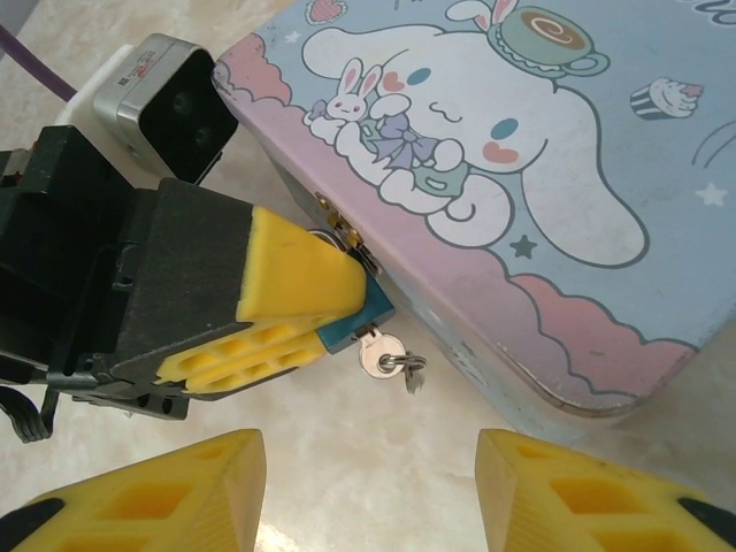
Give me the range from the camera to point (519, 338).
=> 9.7 centimetres.
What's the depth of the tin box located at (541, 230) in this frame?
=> 10.6 centimetres.
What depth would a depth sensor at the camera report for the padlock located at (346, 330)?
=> 13.7 centimetres.
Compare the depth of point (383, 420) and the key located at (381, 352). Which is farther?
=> Point (383, 420).
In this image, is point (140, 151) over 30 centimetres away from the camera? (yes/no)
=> No.
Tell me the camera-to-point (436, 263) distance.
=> 10.9 centimetres.
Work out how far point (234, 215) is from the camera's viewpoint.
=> 12.8 centimetres.
